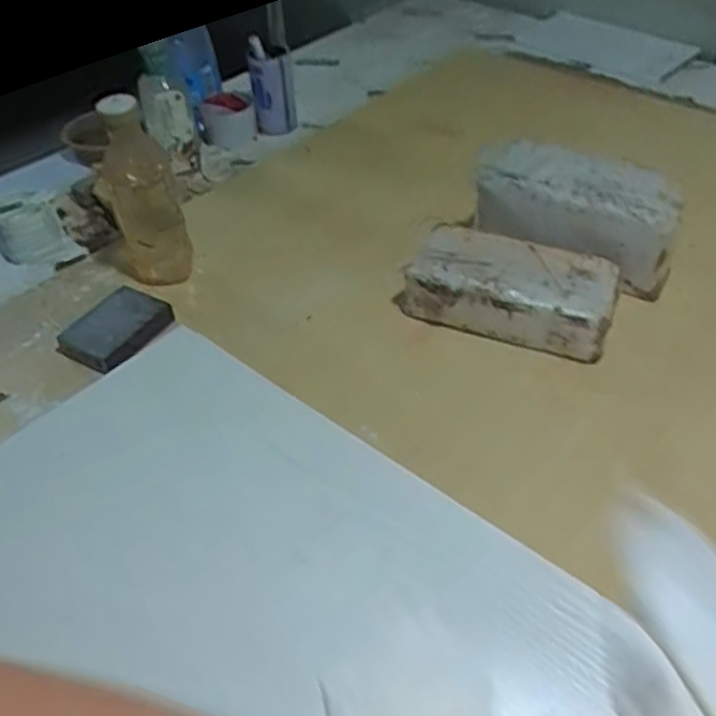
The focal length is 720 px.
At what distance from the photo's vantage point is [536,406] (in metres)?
0.675

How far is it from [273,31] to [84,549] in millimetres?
1325

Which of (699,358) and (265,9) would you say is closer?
(699,358)

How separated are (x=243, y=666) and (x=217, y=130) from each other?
67.1cm

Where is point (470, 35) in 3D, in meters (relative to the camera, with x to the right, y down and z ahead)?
(0.192, -0.553, 1.238)

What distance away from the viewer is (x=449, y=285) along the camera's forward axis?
0.718 meters

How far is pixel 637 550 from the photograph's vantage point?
0.391 metres

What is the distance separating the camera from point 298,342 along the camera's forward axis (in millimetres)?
626

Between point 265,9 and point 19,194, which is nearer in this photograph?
point 19,194

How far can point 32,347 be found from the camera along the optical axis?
2.434ft

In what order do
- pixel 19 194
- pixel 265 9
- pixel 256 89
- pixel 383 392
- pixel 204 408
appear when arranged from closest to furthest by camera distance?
pixel 204 408 < pixel 383 392 < pixel 19 194 < pixel 256 89 < pixel 265 9

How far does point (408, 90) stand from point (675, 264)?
0.471 metres

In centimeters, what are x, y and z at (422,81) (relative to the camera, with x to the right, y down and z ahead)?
(9.6, -41.1, 107.2)

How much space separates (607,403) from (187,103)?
2.109 ft

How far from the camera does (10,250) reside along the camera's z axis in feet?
2.747

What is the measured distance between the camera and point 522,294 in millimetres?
700

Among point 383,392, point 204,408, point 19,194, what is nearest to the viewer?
point 204,408

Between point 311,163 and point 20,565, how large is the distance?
625mm

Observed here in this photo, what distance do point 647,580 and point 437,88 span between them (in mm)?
845

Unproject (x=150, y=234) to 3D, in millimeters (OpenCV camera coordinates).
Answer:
(-215, -128, 746)

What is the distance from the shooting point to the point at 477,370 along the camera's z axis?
2.408 ft

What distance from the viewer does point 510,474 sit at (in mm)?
603

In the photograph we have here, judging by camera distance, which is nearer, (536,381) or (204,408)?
(204,408)
